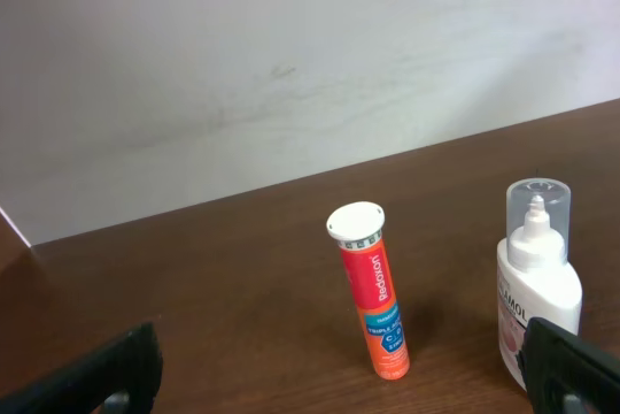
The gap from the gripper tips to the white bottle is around 6 in.
